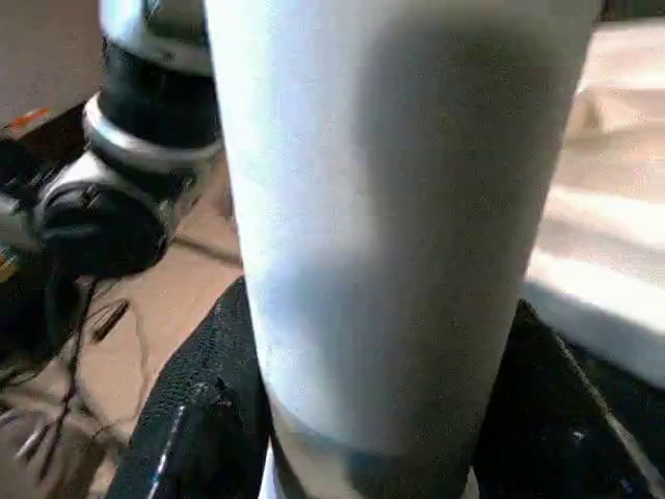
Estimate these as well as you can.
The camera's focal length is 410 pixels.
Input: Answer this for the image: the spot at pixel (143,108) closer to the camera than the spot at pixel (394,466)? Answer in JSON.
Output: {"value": false}
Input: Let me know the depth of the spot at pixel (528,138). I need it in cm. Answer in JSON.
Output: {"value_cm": 4.5}
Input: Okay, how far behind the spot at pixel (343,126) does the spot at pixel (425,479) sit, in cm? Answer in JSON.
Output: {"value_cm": 2.8}
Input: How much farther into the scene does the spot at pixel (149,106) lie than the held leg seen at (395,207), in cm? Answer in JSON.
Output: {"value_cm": 15.0}
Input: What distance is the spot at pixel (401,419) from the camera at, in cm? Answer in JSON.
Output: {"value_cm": 6.3}
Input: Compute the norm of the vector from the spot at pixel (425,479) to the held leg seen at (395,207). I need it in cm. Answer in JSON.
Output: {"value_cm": 5.2}
